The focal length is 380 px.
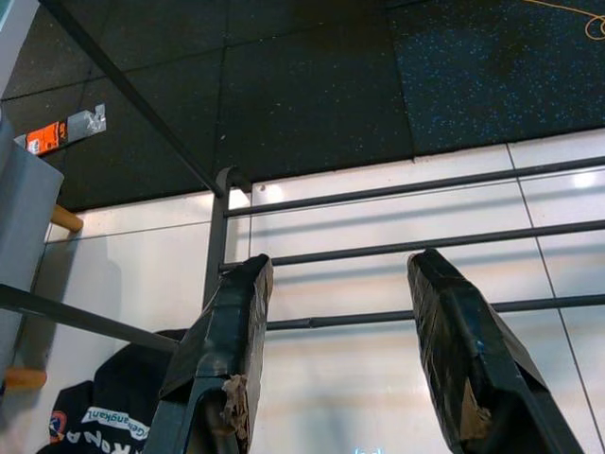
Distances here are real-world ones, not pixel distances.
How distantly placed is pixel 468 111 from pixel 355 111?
8.61 inches

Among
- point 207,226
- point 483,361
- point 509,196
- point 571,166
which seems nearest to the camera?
point 483,361

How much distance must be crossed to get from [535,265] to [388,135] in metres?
0.35

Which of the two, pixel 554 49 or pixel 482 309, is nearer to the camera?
pixel 482 309

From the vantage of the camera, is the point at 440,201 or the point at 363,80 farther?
the point at 363,80

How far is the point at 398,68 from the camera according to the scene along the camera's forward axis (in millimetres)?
811

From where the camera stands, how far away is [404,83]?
79.4cm

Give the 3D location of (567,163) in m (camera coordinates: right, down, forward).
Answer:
(0.393, -0.096, 0.568)

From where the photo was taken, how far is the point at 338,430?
58.5 cm

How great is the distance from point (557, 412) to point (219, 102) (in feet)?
3.05

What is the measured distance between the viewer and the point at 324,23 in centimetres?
91.0

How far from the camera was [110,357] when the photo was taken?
2.297ft

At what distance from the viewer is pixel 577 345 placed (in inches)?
21.71

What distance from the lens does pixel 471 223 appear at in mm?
662

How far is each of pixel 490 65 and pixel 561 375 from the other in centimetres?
57.2

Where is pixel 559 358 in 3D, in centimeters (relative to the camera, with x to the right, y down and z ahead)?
(36.7, 18.9, 55.0)

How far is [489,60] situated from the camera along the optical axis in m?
0.76

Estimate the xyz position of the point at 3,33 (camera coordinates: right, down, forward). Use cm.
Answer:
(-88.5, -57.1, 111.8)

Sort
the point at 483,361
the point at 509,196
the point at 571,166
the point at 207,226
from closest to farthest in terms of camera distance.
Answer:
the point at 483,361
the point at 571,166
the point at 509,196
the point at 207,226

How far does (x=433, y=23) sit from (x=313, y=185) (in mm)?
456

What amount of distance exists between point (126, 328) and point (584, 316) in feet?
2.04

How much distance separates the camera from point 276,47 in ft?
3.02

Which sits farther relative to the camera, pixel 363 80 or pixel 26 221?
pixel 363 80
